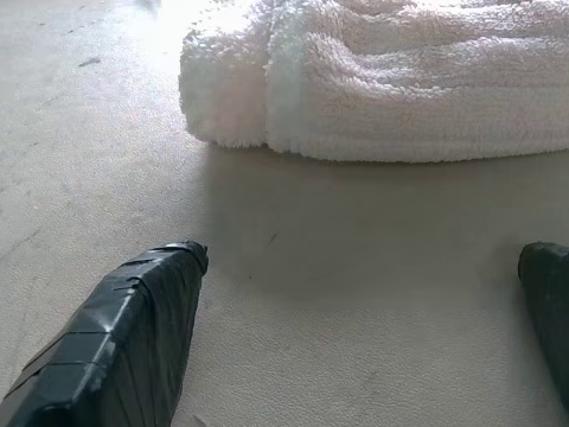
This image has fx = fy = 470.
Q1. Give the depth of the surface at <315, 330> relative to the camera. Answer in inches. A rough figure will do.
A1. ~4 inches

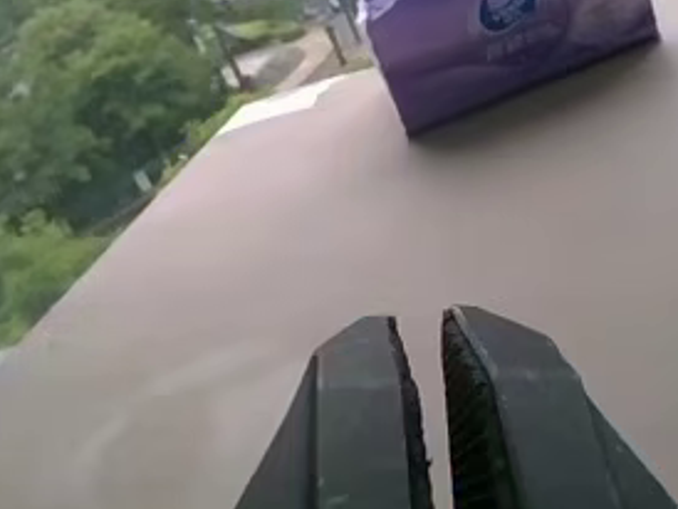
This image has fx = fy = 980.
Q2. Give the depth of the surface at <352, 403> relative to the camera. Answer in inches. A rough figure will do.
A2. ~3 inches

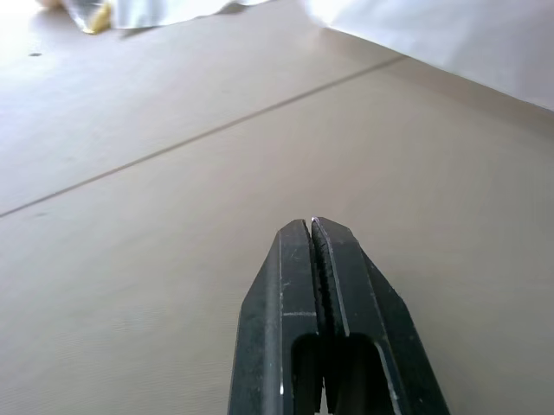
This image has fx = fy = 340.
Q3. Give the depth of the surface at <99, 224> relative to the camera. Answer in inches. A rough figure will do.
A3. ~5 inches

